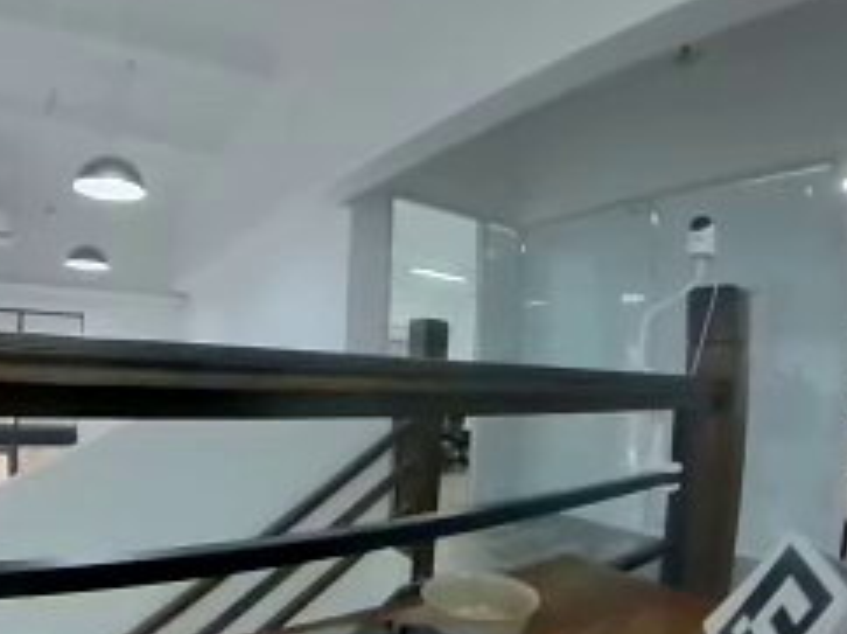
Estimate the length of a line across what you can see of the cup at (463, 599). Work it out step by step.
Actual size ≈ 11.5 cm
Edges: (422, 592), (532, 612)
Size in pixels = √((532 − 422)² + (612 − 592)²) = 112 px
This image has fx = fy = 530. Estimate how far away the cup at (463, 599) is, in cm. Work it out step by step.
Depth = focal length × actual size / size in pixels = 530 × 11.5 / 112 = 54.4 cm
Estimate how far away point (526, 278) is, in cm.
449.1
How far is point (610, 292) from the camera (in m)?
3.798
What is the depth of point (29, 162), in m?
4.466
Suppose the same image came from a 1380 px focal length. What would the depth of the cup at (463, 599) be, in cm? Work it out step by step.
Depth = focal length × actual size / size in pixels = 1380 × 11.5 / 112 = 141.7 cm
